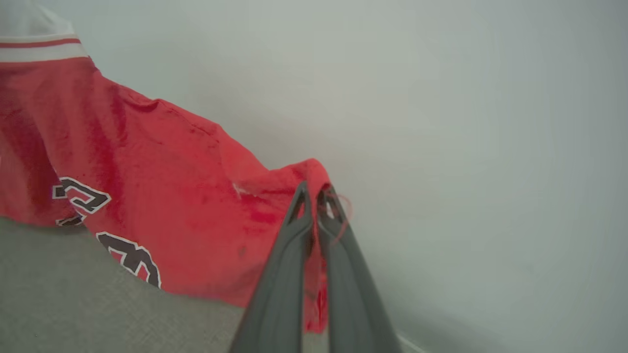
Query: Which one is deeper in the image, point column 536, row 132 or point column 534, row 297?
A. point column 536, row 132 B. point column 534, row 297
Result: B.
Query: Identify whichever of point column 460, row 295 and point column 564, row 88 lies farther from the camera.
A. point column 460, row 295 B. point column 564, row 88
Result: A.
Query: What's the depth of point column 559, row 18 in this frame?
A. 175 mm B. 108 mm
Result: A.
Query: Distance from camera to point column 542, row 292: does it exceed 200 mm?
A. Yes B. No
Result: A.
Query: Estimate how far from the lens point column 574, row 145 is.
A. 341 mm B. 212 mm
Result: B.
